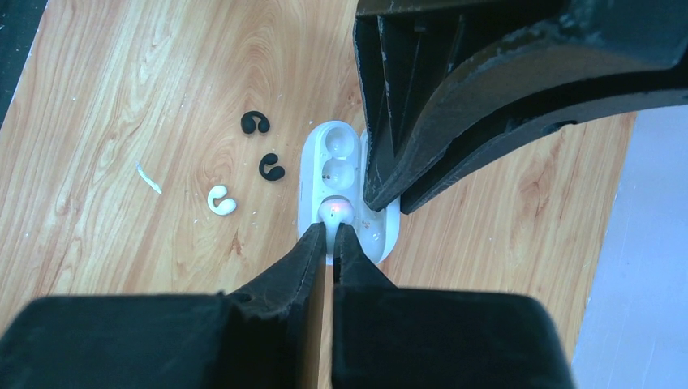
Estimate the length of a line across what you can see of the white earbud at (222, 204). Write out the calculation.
Physical size ≈ 2.8 cm
Endpoints: (212, 189), (228, 214)
Size in pixels = √((228 - 212)² + (214 - 189)²) = 30 px
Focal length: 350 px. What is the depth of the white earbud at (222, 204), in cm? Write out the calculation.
Depth = focal length · physical size / size in pixels = 350 · 2.8 / 30 = 32.7 cm
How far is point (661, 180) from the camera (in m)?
0.47
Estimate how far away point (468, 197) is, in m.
0.43
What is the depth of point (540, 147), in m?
0.46
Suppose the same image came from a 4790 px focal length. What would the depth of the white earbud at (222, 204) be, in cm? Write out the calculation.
Depth = focal length · physical size / size in pixels = 4790 · 2.8 / 30 = 447.1 cm
